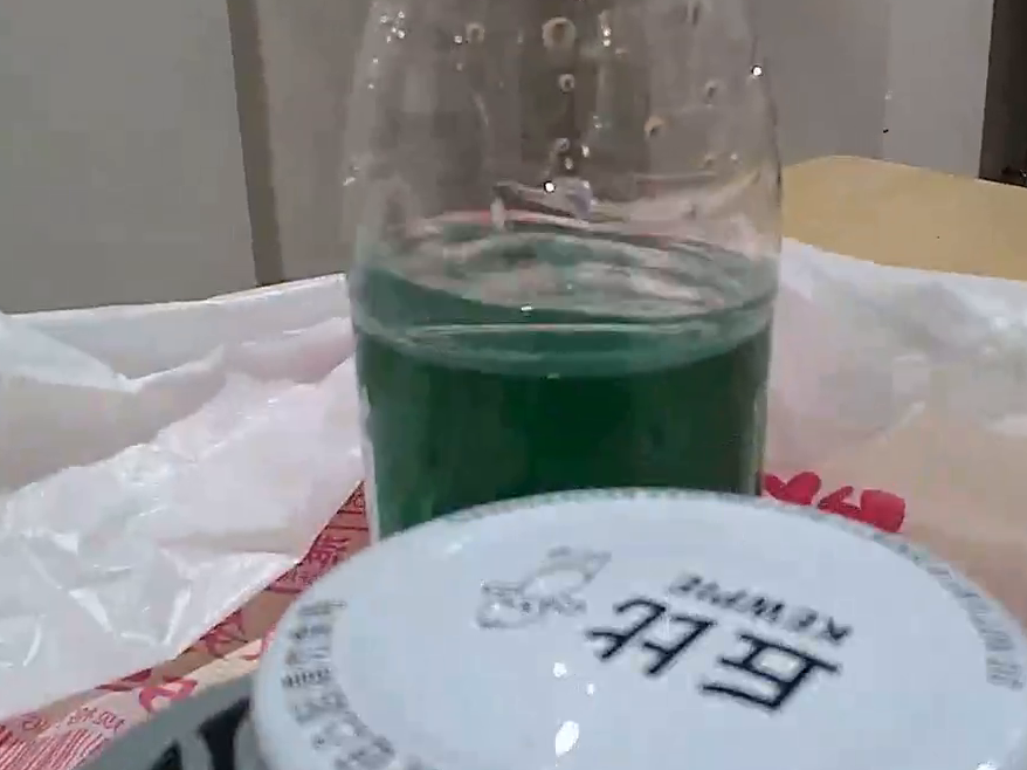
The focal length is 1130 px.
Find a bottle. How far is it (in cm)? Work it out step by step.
Position in the image: (556, 138)
Opposite edges: (355, 74), (751, 37)
Apparent size = √((751 − 355)² + (74 − 37)²) = 398 px
Physical size ≈ 5.3 cm
Distance = focal length × physical size / apparent size = 1130 × 5.3 / 398 = 15.0 cm
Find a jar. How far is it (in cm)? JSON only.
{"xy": [743, 767], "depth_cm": 7.3}
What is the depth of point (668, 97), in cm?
14.3
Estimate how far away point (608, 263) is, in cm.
14.2
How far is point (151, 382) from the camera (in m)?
0.248
